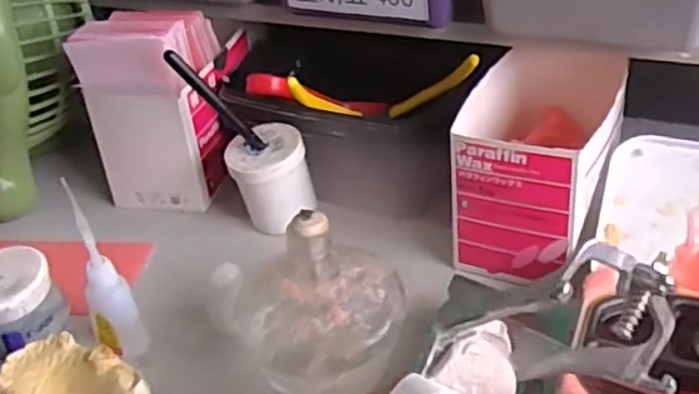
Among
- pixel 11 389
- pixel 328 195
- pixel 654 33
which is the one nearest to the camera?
pixel 11 389

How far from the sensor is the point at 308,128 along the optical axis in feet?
1.746

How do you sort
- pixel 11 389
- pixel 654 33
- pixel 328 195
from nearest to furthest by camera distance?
pixel 11 389 → pixel 654 33 → pixel 328 195

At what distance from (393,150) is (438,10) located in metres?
0.114

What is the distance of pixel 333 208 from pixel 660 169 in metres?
0.242

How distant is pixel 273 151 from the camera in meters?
0.520

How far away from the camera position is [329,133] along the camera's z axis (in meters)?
0.534

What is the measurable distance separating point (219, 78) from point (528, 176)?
28.0cm

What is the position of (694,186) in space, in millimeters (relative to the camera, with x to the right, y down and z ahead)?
(212, -7, 437)

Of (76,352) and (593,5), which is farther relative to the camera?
(593,5)

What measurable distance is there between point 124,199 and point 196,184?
0.234 feet

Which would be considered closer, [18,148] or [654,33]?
[654,33]

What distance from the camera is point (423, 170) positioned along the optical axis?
21.85 inches

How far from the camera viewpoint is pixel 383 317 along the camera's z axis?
386 millimetres

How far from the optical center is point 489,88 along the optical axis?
1.657 ft

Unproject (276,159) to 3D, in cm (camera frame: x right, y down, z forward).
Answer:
(-5.2, -2.8, 51.2)

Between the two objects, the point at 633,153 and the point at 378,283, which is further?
the point at 633,153

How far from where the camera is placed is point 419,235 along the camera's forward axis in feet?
1.890

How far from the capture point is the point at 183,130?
0.546 m

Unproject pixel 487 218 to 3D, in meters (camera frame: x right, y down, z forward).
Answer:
(0.088, 0.013, 0.461)

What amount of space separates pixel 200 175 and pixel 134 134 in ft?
0.200

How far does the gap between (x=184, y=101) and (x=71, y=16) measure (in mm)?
189

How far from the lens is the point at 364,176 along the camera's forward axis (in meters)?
0.554
